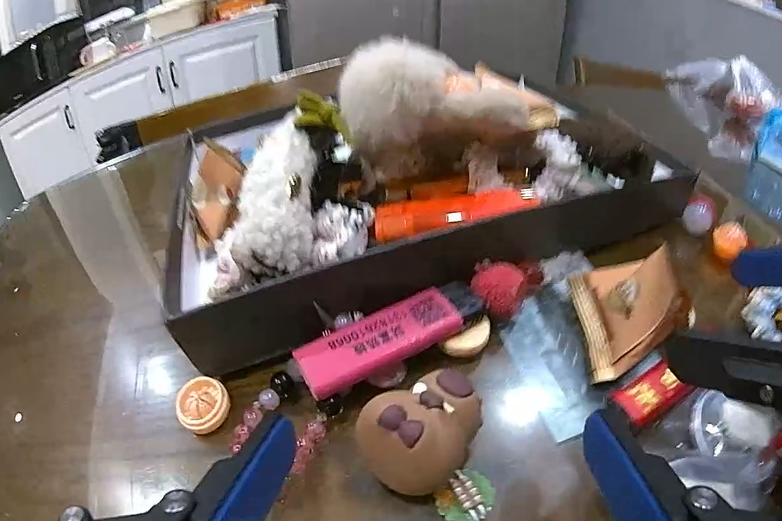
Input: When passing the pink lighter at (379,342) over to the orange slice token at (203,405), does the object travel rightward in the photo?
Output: no
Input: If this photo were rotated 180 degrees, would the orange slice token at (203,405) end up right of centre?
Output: yes
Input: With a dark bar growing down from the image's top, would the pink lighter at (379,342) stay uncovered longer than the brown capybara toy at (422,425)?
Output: no
